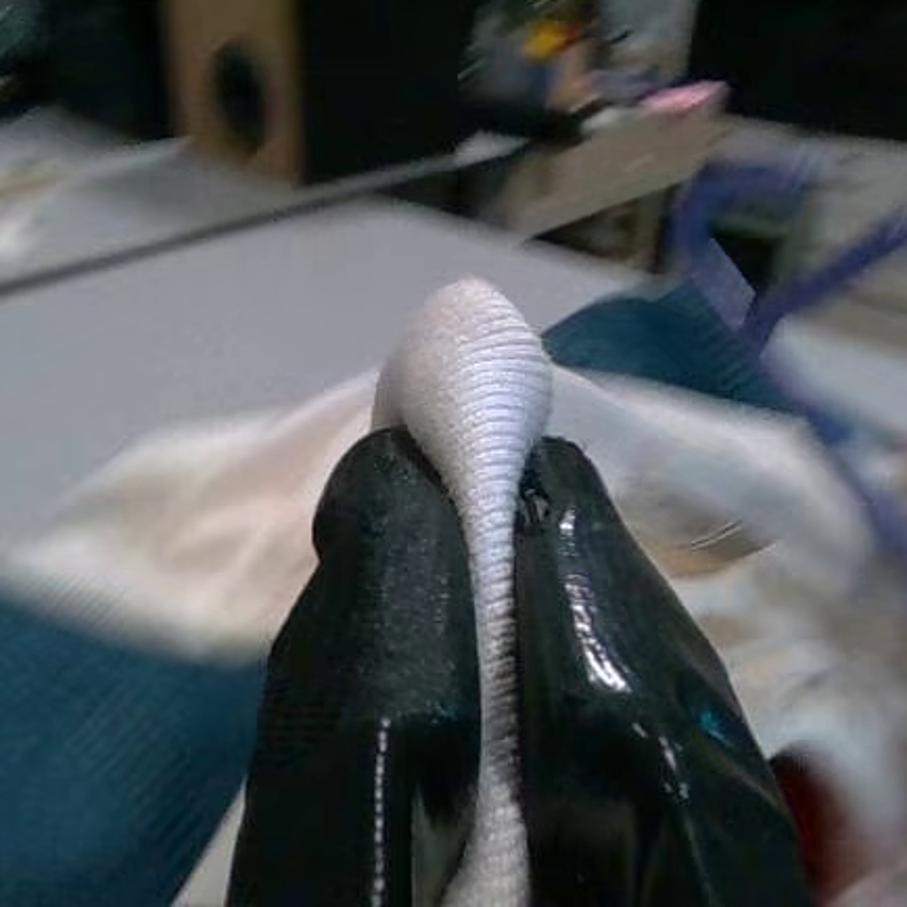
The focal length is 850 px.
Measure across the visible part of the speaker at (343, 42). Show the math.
Actual span ≈ 31.9 cm
Opposite edges: (172, 42), (464, 42)
Span in the image = 464 − 172 = 292 px
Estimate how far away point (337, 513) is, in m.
0.07
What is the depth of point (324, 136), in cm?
86.2
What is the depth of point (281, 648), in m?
0.07
